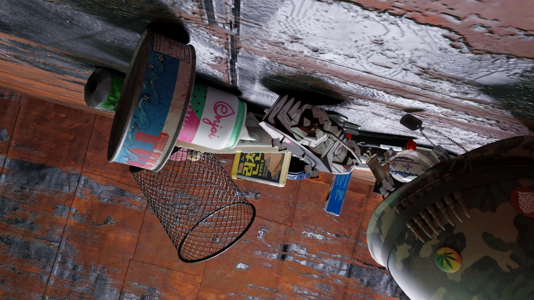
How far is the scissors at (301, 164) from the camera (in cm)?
66.3
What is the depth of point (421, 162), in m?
0.634
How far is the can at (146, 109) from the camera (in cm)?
36.8
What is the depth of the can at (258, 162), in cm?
77.7
